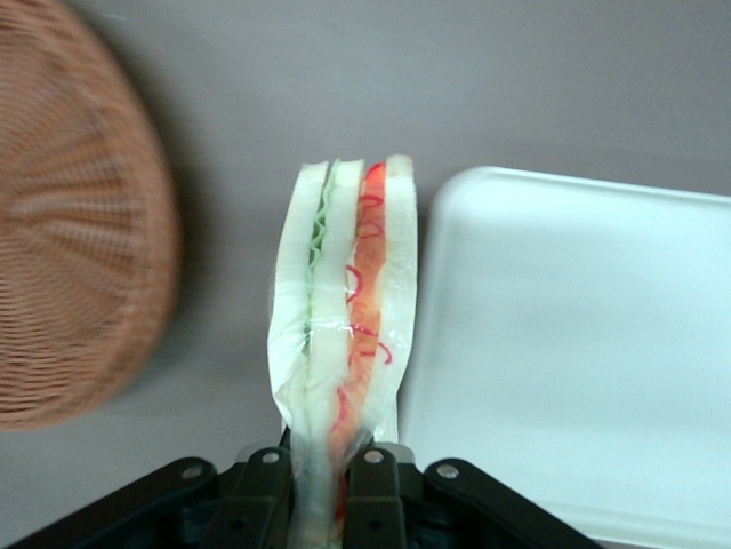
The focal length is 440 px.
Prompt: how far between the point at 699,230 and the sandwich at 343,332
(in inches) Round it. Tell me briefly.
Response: 10 inches or so.

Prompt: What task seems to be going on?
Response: A gripper is picking up or moving a wrapped sandwich.

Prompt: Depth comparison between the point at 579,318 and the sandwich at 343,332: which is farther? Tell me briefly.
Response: The point at 579,318 is further away.

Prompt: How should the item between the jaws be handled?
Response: Grip it gently to avoid squashing it.

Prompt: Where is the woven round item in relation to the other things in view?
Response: It is on the grey surface, to the left of the wrapped sandwich.

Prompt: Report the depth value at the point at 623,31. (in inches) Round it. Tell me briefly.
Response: It's 10 inches away.

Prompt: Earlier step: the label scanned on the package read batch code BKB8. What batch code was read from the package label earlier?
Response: BKB8

